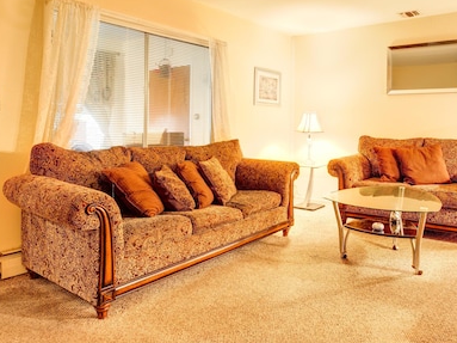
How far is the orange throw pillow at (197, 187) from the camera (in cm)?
298.4
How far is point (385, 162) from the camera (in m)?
4.055
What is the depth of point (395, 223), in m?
2.980
